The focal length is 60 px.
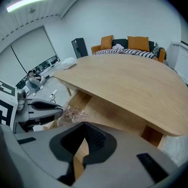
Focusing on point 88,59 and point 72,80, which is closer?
point 72,80

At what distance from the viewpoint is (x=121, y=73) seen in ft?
0.621

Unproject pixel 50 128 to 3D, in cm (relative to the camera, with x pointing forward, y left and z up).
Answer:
(17.8, 19.0, -15.6)

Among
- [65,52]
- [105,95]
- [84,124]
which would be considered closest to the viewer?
[84,124]

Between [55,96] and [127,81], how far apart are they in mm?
1138

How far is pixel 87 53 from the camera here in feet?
7.290

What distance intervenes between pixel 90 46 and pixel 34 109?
8.926 feet

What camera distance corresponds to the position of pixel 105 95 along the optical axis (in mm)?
134

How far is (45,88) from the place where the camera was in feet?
4.416

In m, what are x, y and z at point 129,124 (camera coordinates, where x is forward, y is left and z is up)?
(0.167, -0.126, -0.101)

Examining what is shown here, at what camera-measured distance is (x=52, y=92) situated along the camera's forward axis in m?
1.055

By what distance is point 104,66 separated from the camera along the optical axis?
0.863 ft

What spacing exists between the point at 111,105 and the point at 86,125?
0.068m

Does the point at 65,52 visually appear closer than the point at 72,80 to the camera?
No

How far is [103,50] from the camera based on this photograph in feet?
4.334

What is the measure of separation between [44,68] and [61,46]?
4.461 ft

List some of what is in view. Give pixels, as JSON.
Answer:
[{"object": "cup", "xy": [74, 112]}]

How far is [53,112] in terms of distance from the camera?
0.115 m
